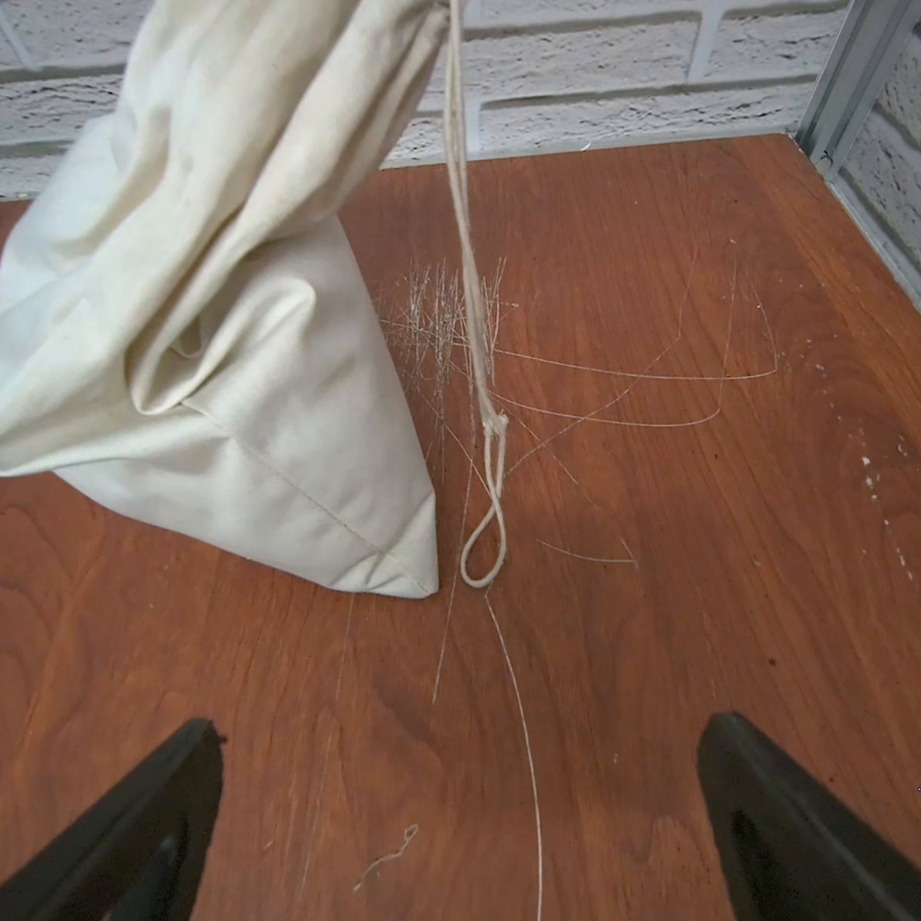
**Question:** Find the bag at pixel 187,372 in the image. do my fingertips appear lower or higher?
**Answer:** lower

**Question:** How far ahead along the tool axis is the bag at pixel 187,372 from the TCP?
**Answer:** 7.9 cm

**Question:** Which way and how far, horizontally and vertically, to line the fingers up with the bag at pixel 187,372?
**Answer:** 8.1 cm left, 4.1 cm up

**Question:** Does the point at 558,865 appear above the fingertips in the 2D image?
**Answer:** no

